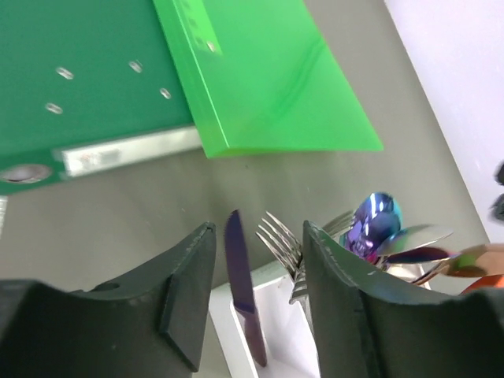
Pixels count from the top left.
| the dark blue-violet metallic knife fingertip range | 13.4 cm |
| the green folder near (266,87) fingertip range | 19.5 cm |
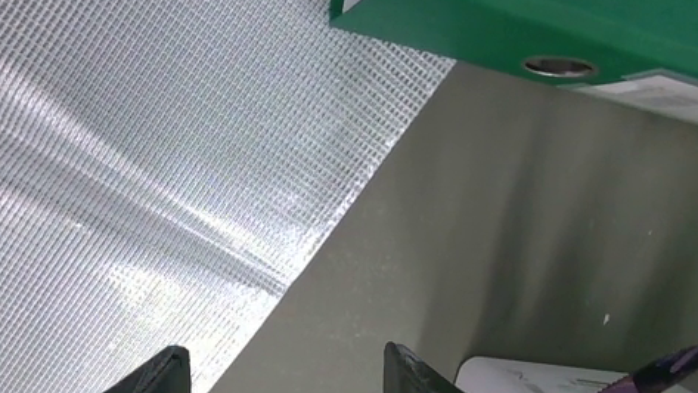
| the green folder fingertip range | 16.3 cm |
